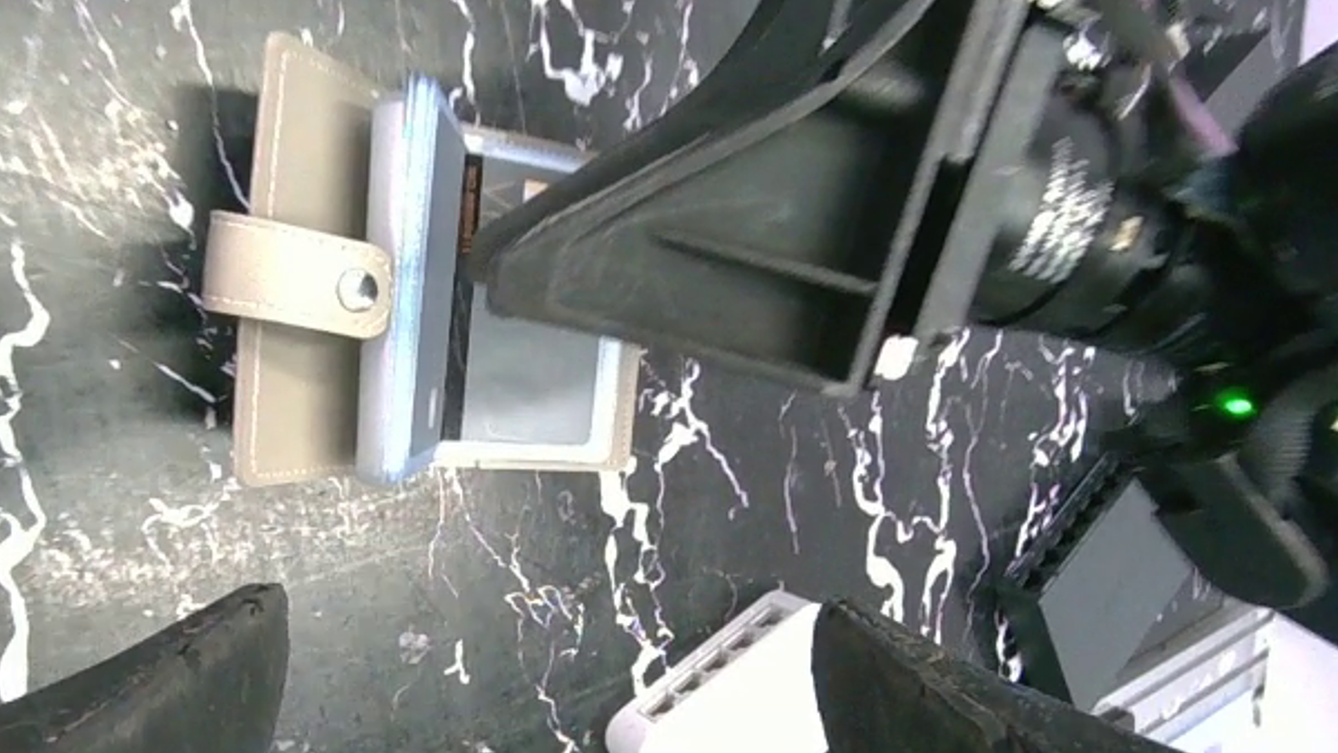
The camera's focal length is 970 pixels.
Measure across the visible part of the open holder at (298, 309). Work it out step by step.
Real span: about 9.4 cm
Edge pixels: (417, 76), (424, 465)
Span in the image = sqrt((424 - 417)^2 + (465 - 76)^2) = 389 px
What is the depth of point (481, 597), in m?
0.326
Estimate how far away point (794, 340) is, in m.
0.218
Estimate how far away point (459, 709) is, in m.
0.329
